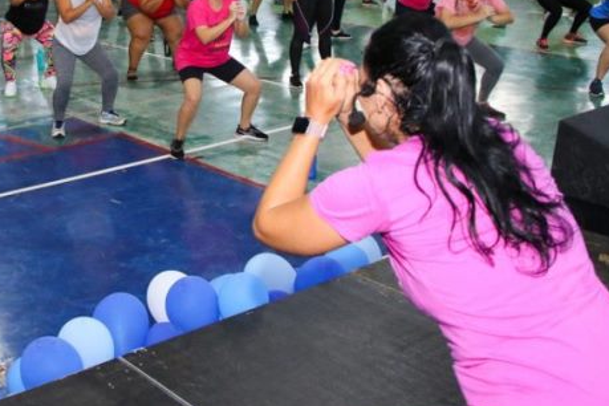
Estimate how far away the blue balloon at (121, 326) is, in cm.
463.3
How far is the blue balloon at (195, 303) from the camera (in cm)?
460.5
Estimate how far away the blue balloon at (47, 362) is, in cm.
402.7
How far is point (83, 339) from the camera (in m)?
4.422
